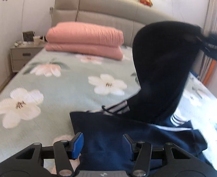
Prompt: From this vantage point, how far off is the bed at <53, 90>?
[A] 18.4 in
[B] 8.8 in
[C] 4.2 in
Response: A

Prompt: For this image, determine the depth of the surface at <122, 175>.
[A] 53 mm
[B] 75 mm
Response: A

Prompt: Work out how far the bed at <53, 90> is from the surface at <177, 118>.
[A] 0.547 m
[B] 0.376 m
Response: A

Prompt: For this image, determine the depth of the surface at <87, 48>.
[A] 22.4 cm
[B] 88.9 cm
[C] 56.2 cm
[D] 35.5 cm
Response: B

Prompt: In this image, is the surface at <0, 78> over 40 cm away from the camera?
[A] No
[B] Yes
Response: B

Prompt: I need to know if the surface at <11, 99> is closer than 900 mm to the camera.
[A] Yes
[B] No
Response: A

